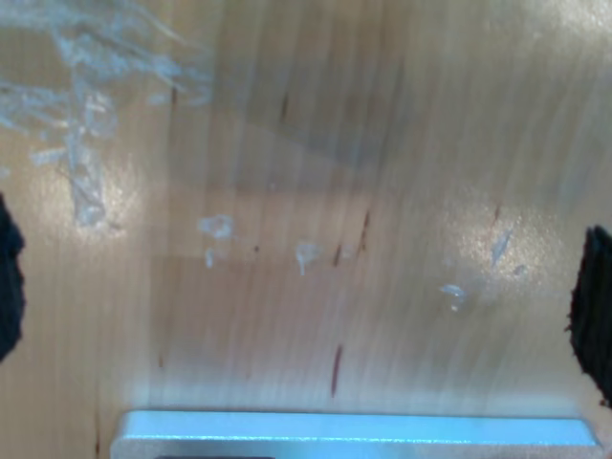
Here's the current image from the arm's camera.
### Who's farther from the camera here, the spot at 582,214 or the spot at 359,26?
the spot at 582,214

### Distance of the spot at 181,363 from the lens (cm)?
13.5 cm

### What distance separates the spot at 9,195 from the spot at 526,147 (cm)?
9.9 cm

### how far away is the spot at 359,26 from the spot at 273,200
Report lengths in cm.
3.6 cm

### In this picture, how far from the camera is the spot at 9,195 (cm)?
11.0 cm

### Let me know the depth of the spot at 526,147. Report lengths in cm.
11.5 cm

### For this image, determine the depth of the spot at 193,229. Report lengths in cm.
11.7 cm

